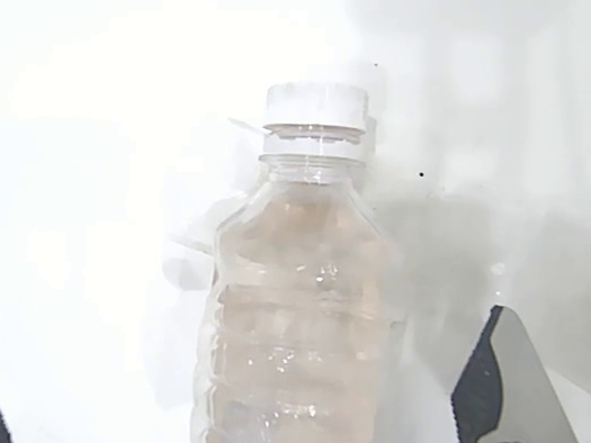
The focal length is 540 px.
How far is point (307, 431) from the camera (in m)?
0.15
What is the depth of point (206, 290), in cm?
20.7
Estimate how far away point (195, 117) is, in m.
0.20
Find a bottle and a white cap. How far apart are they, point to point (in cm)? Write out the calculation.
Bottle: pixel (303, 315), depth ≈ 15.2 cm
White cap: pixel (293, 105), depth ≈ 15.1 cm
Difference in the image plane ≈ 5.9 cm
Depth difference = 15.2 − 15.1 = 0.1 cm
Total distance = √(difference in the image plane² + depth difference²) = √(5.9² + 0.1²) = 5.9 cm
